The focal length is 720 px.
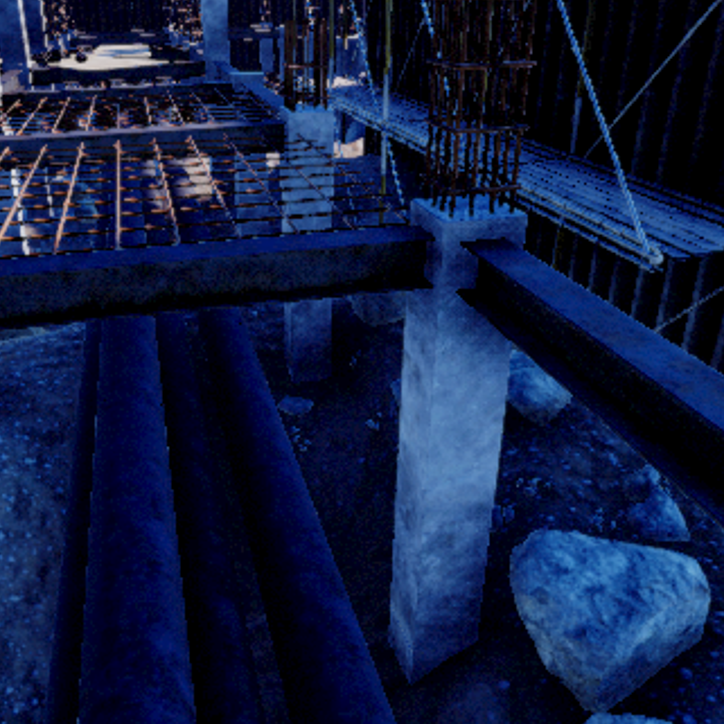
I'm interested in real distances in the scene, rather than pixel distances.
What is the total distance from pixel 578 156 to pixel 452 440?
21.8ft

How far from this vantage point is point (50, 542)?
27.7 ft

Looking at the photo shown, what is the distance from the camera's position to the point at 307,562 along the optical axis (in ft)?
19.7

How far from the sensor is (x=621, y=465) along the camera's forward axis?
867 cm

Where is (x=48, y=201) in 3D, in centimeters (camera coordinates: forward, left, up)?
(1784, 833, 426)

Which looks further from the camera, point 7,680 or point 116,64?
point 116,64

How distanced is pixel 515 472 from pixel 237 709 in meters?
4.56

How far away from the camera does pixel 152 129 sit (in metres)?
8.88

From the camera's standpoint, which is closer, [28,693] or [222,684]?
[222,684]

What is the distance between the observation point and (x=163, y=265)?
4716 millimetres

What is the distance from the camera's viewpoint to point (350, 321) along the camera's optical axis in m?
11.7

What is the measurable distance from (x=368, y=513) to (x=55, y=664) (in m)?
4.75

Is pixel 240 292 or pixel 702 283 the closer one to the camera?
pixel 240 292

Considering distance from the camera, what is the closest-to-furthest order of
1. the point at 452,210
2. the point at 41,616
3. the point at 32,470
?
the point at 452,210
the point at 41,616
the point at 32,470

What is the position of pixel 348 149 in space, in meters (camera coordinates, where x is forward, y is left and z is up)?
(21.25, 0.51, 6.41)

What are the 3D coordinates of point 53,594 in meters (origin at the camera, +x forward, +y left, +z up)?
(8.07, 3.56, -2.63)

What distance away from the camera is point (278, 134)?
944 cm

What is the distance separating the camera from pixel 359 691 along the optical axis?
5033 millimetres

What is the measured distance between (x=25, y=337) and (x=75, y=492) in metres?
7.14

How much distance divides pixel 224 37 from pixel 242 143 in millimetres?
9820

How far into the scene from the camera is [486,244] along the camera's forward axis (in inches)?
195

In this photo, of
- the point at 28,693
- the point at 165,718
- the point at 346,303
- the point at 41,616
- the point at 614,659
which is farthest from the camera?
the point at 346,303

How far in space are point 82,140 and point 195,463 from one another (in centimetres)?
457
